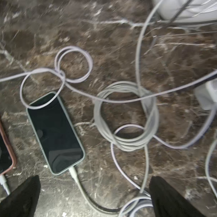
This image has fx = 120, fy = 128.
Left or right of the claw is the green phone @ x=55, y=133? Left.
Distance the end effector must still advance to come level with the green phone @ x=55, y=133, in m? Approx. 0.137 m.
